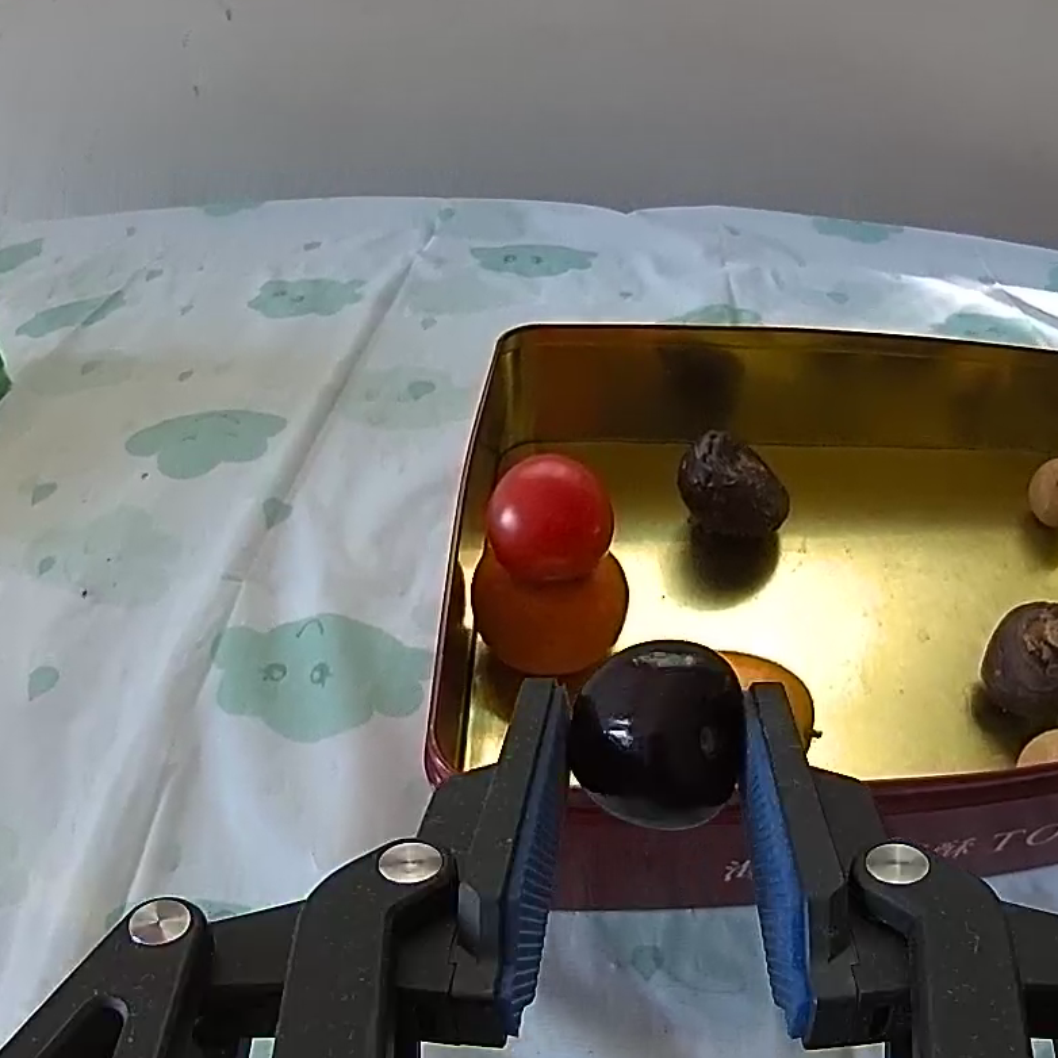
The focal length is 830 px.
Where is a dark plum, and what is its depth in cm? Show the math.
Location: (662, 732)
Endpoints: (649, 827), (663, 639)
Size in the image = √((663 - 649)² + (827 - 639)²) = 189 px
True size ≈ 2.7 cm
Distance = focal length × true size / size in the image = 830 × 2.7 / 189 = 11.9 cm
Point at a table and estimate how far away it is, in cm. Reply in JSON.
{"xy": [104, 655], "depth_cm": 20.9}
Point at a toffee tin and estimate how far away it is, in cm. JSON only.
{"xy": [1051, 811], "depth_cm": 15.5}
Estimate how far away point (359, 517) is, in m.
0.267
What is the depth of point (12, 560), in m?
0.234
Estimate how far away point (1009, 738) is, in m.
0.211
